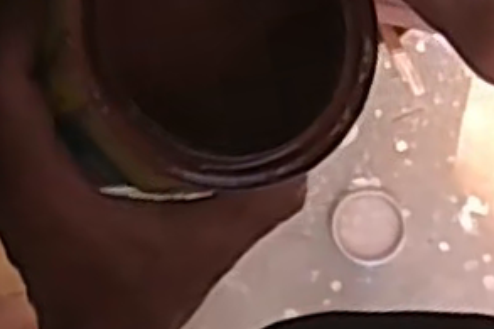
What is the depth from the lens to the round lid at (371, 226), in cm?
134.8
